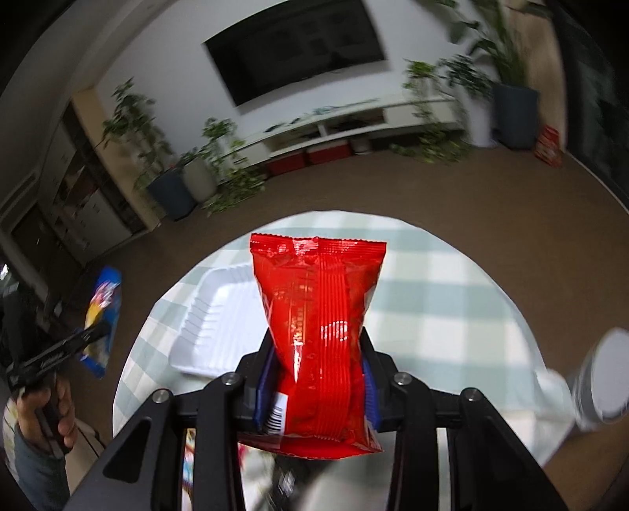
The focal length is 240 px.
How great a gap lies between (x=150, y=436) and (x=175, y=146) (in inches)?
106.39

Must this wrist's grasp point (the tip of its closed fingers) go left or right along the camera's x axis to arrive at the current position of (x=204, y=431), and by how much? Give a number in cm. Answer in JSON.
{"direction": "left", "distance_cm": 3.1}

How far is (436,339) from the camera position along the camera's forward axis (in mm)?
235

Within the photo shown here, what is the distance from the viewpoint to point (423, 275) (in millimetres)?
297

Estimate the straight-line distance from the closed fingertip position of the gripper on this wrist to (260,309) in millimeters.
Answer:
243

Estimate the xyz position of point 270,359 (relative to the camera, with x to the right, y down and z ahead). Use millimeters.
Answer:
(-16, 32, 84)

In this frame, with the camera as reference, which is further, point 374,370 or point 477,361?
point 477,361

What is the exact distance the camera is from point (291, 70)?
4.643ft

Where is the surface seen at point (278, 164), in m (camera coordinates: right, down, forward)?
(-0.317, -0.945, 1.926)

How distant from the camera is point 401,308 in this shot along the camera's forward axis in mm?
278

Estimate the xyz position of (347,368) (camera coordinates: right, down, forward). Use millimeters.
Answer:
(11, 34, 80)

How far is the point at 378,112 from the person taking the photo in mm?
1550

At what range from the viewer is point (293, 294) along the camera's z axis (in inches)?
3.82

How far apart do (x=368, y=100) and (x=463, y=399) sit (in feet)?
6.938

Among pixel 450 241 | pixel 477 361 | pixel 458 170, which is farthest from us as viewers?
pixel 458 170

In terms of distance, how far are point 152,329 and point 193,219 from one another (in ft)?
6.578

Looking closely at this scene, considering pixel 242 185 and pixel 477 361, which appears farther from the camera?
pixel 242 185

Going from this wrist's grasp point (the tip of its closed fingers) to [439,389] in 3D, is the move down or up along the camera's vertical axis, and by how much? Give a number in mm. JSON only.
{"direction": "down", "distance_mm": 80}

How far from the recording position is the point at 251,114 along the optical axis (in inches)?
68.71

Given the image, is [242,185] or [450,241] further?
[242,185]

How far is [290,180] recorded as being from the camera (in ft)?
6.111

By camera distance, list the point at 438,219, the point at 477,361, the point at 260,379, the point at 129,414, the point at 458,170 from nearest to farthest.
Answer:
the point at 260,379 < the point at 477,361 < the point at 129,414 < the point at 438,219 < the point at 458,170

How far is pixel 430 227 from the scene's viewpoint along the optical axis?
40.53 inches

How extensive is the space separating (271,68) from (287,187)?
3.484 feet

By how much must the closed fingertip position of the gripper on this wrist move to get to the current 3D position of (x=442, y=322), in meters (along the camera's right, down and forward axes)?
(0.145, 0.021, 0.116)

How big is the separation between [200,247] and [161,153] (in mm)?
1242

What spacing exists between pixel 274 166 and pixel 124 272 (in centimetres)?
198.7
